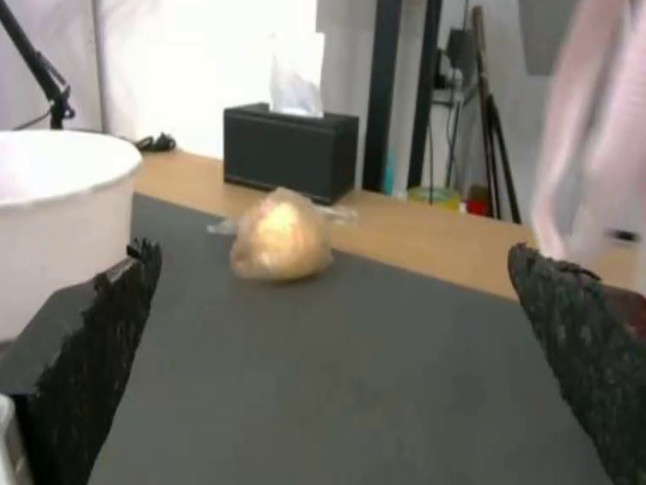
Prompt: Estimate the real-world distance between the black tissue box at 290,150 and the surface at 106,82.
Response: 56.2 cm

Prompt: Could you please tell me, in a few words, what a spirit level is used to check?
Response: Whether a surface is level

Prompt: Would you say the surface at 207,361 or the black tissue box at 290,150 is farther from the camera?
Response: the black tissue box at 290,150

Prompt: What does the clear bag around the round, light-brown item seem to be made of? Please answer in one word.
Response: Plastic

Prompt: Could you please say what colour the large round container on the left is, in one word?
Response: White

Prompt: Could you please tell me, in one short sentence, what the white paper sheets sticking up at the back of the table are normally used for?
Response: They are normally used for wiping hands, faces or small spills.

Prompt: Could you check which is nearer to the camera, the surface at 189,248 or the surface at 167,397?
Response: the surface at 167,397

